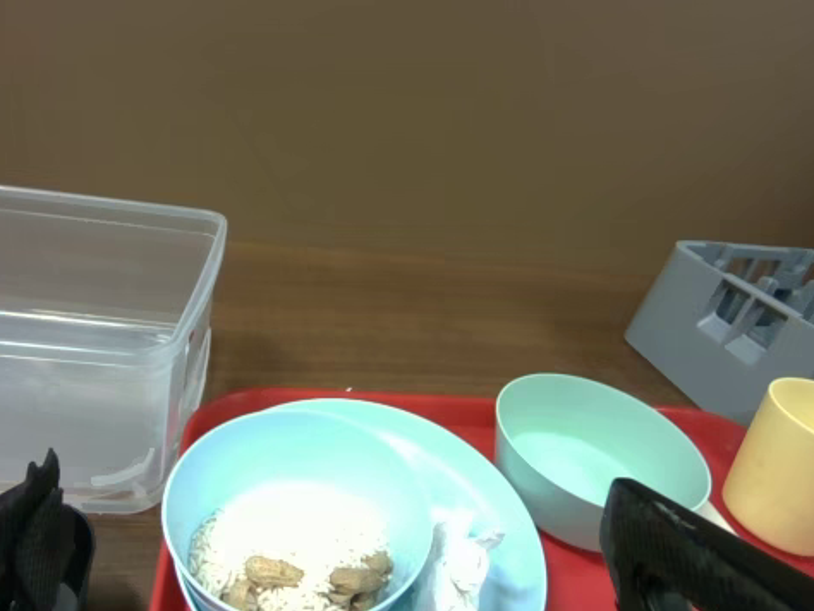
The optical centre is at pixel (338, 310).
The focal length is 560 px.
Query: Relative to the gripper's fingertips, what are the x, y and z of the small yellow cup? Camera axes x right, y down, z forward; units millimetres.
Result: (255, 56, 202)
